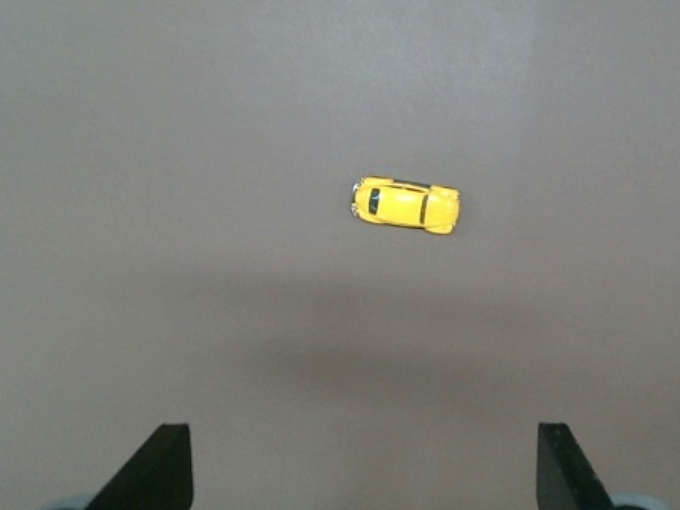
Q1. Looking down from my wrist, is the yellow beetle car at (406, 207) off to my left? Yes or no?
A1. no

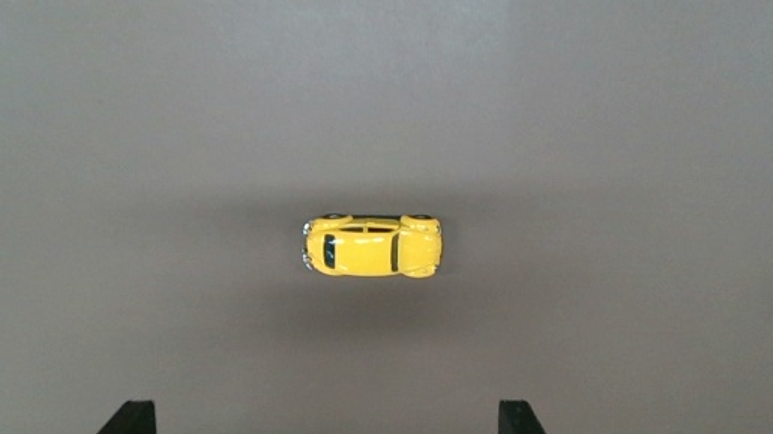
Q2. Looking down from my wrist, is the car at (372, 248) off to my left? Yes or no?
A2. no

